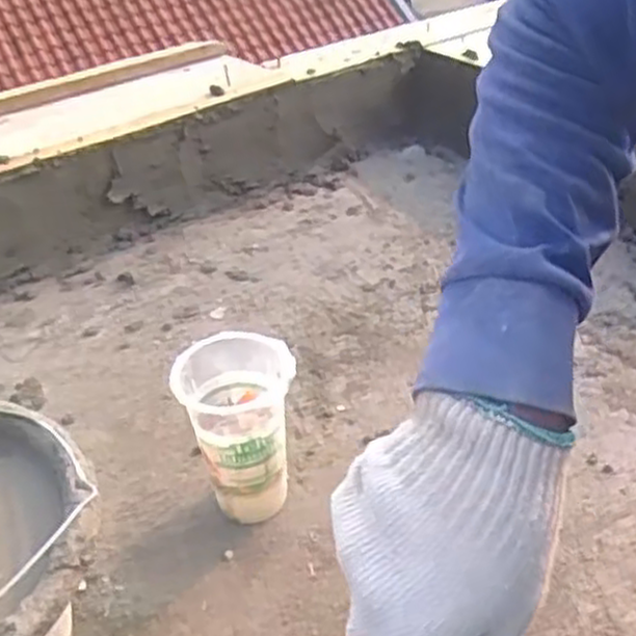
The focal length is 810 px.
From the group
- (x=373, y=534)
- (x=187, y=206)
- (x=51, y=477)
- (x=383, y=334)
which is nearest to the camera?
(x=373, y=534)

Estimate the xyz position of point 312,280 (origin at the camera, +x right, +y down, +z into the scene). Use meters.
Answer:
(-0.007, -0.045, 0.972)

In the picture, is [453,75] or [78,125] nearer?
[78,125]

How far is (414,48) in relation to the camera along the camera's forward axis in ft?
3.90

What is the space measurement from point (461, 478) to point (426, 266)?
25.96 inches

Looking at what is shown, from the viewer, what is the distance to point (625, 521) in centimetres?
68.0

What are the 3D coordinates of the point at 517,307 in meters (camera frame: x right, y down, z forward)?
(0.089, -0.005, 0.361)

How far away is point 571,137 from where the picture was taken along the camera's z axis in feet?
1.25

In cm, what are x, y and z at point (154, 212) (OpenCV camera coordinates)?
(-20.7, -13.3, 104.0)

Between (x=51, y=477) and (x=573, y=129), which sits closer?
(x=573, y=129)

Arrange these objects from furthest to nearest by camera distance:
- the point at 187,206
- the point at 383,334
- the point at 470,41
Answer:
the point at 470,41
the point at 187,206
the point at 383,334

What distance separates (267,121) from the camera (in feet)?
3.54

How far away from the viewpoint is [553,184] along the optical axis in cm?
37.7

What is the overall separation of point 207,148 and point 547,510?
79.4 cm

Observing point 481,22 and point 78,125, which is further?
point 481,22

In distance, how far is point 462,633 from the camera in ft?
1.14

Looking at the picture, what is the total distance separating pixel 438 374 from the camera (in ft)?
1.20

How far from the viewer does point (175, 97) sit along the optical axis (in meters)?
1.15

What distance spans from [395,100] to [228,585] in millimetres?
780

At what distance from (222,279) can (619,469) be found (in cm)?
49.1

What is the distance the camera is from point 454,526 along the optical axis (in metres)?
0.34

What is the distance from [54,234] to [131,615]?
0.50 m

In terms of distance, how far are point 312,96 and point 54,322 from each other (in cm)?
45.8
